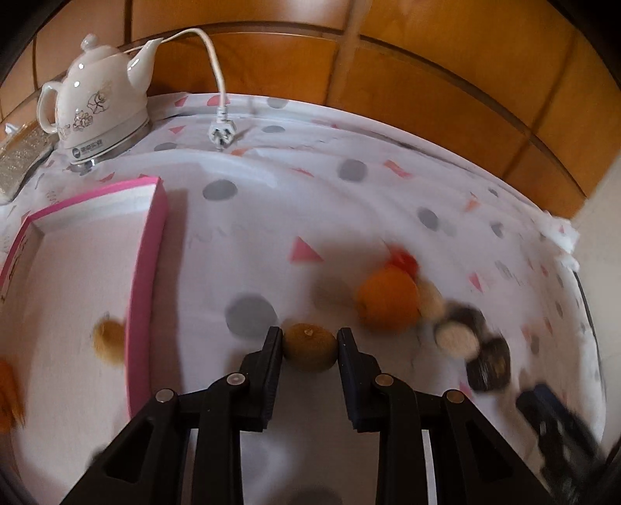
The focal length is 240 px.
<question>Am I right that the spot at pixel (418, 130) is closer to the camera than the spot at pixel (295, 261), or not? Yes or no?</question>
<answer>no</answer>
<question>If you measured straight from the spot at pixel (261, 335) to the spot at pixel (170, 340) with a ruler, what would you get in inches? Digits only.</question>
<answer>2.2</answer>
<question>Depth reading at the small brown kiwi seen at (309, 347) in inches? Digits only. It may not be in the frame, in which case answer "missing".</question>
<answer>4.2</answer>
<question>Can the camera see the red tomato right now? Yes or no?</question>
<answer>yes</answer>
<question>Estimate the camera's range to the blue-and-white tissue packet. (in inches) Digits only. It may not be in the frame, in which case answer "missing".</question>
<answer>missing</answer>
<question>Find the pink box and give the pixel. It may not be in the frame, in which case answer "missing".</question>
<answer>(144, 288)</answer>
